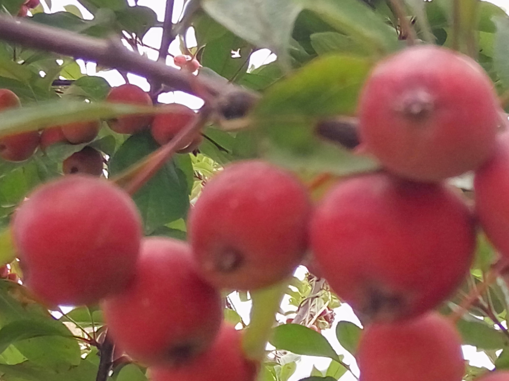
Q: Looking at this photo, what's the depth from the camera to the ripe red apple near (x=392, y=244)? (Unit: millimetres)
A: 186 mm
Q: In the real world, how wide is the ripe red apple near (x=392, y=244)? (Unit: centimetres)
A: 2.7 cm
